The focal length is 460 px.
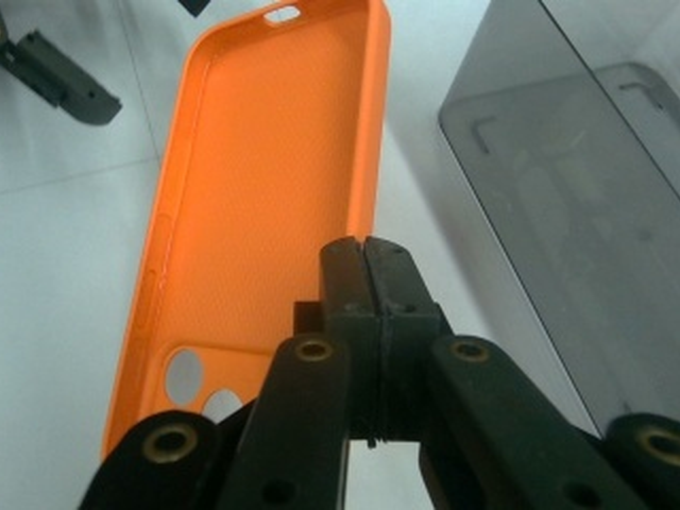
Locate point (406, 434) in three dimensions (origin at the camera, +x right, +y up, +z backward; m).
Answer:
(0.011, -0.030, -0.078)

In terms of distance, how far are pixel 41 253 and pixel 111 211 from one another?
0.037 metres

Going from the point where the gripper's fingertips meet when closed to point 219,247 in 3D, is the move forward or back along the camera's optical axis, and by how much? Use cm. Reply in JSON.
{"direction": "forward", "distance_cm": 2.8}

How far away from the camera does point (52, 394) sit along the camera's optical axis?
19.0 centimetres

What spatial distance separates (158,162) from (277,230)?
140 millimetres

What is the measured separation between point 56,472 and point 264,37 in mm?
186

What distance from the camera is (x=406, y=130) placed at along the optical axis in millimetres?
267

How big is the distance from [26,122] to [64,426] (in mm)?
159

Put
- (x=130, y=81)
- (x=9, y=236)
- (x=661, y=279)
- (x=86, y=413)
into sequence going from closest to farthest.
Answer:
(x=661, y=279) < (x=86, y=413) < (x=9, y=236) < (x=130, y=81)

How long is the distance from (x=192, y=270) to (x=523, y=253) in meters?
0.162

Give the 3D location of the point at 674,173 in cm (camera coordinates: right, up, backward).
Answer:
(19.6, 4.8, -27.9)

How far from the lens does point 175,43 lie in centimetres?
26.8

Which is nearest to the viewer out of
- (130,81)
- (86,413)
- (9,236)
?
(86,413)

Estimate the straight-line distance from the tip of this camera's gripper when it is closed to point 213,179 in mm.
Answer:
69

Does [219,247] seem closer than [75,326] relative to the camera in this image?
Yes

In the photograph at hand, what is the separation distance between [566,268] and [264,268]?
14.1 centimetres

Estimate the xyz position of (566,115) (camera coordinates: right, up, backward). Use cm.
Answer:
(8.5, 5.2, -17.7)

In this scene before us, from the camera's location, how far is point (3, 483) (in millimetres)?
176

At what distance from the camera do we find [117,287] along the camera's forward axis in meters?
0.211

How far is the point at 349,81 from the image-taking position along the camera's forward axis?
12.9 centimetres

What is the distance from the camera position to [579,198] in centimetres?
18.3

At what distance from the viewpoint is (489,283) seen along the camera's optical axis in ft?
0.780

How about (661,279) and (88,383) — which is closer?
(661,279)

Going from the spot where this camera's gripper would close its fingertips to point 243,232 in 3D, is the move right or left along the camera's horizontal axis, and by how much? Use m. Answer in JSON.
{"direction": "left", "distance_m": 0.032}

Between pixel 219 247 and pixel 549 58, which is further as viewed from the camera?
pixel 549 58

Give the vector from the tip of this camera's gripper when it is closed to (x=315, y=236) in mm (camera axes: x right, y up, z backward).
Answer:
(-10, 11, -9)

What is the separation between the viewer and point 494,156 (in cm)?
22.8
